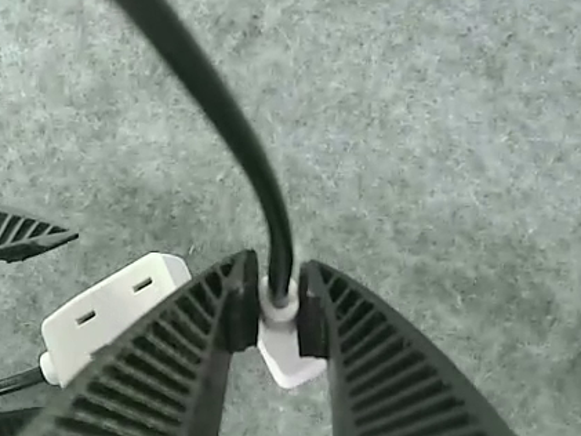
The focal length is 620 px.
Which is more close to camera, the white plug seen at (286, 356) or the point at (428, 65)?
the white plug seen at (286, 356)

What's the camera's distance to the point at (405, 25)? Give it in m.
0.242 m

The point at (115, 51) — depth? Give it in m.
0.259 m

Please tell me the depth of the point at (202, 233) as seen from the camera. Give it in m.
0.235 m

For this image, is the camera closer to the point at (279, 240) or not, when compared with the point at (175, 135)? True or false?
true

So how far away from us is the point at (69, 51) in this picture? Give it in m.
0.263 m

